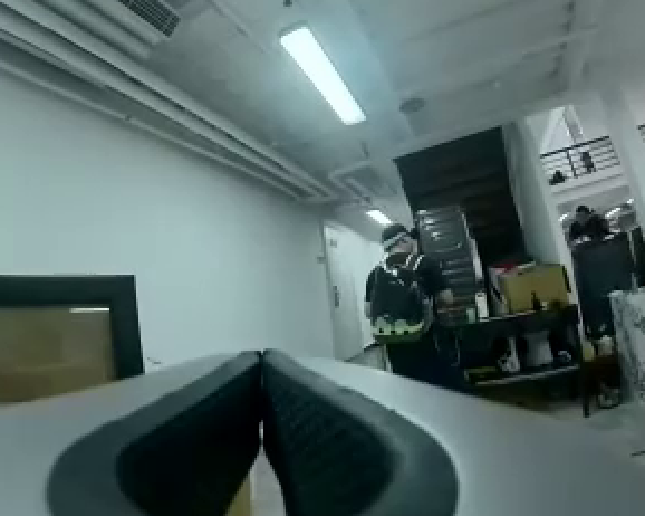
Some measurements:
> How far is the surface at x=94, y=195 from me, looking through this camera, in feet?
About 5.6 ft.
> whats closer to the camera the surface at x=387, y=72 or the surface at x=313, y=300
The surface at x=387, y=72.
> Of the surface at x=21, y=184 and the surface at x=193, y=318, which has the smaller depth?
The surface at x=21, y=184.
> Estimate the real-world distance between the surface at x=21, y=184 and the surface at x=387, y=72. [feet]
About 8.7 ft.
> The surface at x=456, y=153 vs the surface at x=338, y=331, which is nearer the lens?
The surface at x=456, y=153.
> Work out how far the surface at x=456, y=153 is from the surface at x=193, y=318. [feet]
About 10.7 ft.
